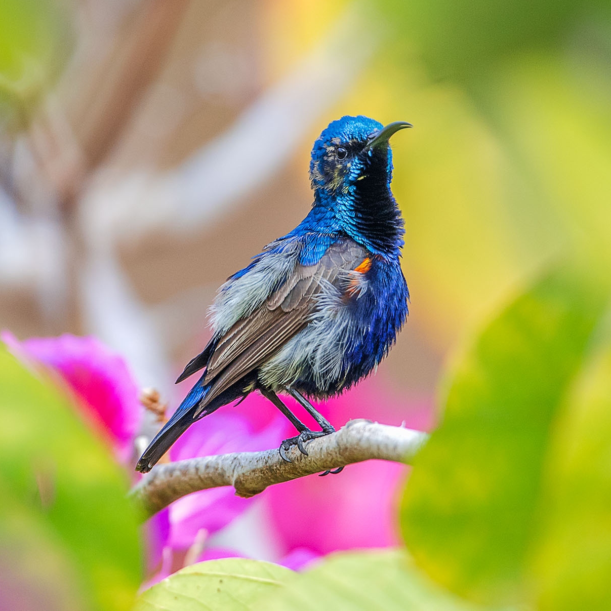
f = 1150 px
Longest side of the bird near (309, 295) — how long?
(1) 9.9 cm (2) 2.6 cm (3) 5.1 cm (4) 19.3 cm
1
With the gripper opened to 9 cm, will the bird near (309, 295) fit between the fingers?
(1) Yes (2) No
1
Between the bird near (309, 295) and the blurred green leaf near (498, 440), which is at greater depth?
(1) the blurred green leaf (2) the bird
2
